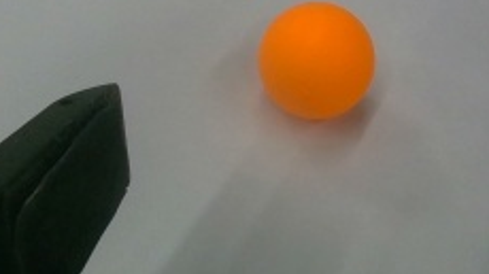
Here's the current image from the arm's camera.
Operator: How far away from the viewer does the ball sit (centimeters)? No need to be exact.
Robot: 14 cm, roughly.
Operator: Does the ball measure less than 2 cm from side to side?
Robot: No.
